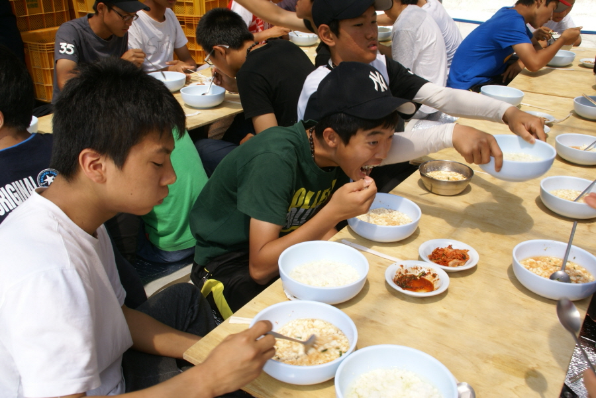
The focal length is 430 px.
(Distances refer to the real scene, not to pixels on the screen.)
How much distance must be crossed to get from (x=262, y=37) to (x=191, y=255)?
3.46 meters

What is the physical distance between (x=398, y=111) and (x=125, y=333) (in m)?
1.39

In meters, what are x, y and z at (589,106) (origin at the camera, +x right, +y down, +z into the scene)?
(2.12, -0.67, 3.12)

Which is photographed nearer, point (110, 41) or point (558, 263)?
point (558, 263)

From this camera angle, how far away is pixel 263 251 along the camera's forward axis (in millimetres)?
1737

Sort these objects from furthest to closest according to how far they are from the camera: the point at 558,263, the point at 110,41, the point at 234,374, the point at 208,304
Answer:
the point at 110,41 > the point at 208,304 > the point at 558,263 > the point at 234,374

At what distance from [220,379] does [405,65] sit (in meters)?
3.48

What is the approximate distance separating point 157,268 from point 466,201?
6.09ft

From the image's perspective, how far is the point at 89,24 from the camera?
3.92 metres

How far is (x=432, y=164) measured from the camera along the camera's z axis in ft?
7.81

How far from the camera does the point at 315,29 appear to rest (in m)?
2.86

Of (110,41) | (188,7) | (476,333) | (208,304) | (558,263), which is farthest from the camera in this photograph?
(188,7)

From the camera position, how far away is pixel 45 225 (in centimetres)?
116

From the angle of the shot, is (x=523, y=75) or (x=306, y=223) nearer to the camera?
(x=306, y=223)

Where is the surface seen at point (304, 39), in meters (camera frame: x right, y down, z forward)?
(0.09, -2.12, 5.70)

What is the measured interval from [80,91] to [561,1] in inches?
195

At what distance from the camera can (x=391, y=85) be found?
2809 mm

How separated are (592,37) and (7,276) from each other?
10.7 metres

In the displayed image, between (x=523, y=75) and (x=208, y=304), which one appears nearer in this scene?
(x=208, y=304)

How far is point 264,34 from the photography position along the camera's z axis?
5.30 m

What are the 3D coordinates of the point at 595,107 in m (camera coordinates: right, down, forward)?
(2.15, -0.66, 3.10)

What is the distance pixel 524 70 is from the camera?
453 centimetres

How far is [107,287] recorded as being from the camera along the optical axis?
1330 millimetres
